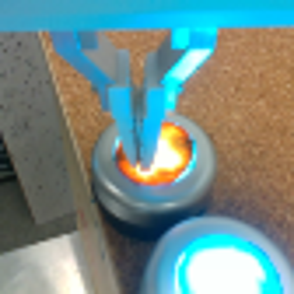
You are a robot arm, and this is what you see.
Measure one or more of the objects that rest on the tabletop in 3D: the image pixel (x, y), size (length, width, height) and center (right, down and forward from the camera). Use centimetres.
1. round silver push light: [141, 204]; [6.4, 5.1, 4.1]; [0.5, 1.9, 19.8] cm

